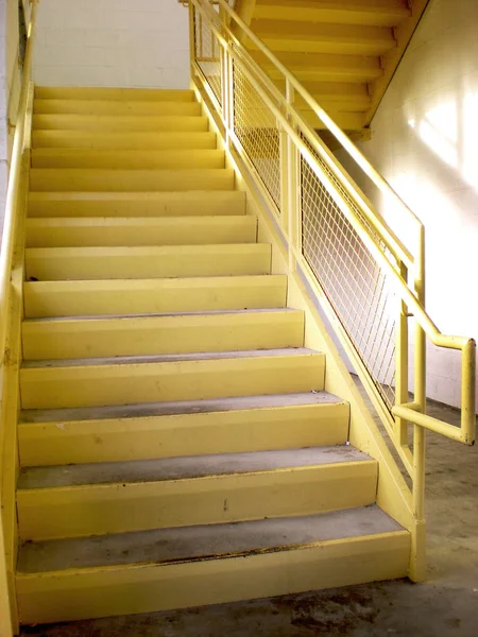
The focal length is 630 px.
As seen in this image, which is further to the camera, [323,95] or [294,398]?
[323,95]

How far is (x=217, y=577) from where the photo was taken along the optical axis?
7.27 ft

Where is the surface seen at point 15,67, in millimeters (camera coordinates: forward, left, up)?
(3807, 1358, 1525)

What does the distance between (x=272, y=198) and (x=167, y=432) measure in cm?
185

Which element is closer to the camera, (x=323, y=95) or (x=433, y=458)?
(x=433, y=458)

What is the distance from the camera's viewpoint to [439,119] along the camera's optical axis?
5016 millimetres

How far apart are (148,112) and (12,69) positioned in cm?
206

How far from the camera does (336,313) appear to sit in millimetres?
3045

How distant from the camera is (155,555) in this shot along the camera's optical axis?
2238 mm

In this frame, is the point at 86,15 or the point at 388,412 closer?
the point at 388,412

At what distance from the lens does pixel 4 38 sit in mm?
3129

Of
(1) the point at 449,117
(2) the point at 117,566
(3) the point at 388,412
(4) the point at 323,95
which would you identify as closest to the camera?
(2) the point at 117,566

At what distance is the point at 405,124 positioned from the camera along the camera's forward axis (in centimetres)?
556

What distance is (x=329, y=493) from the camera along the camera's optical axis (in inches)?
102

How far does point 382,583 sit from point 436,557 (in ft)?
1.01

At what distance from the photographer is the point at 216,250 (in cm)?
379

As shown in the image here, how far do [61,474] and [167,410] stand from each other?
0.53m

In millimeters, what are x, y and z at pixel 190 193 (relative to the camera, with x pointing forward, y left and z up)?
(4297, 331, 855)

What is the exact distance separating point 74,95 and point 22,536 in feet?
14.2

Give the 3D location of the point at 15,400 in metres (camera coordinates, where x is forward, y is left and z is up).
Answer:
(2.64, 0.94, -0.35)

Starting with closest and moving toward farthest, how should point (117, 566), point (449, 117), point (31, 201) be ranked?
point (117, 566)
point (31, 201)
point (449, 117)

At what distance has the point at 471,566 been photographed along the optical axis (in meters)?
2.46

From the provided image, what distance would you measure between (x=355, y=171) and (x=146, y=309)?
4.05 metres
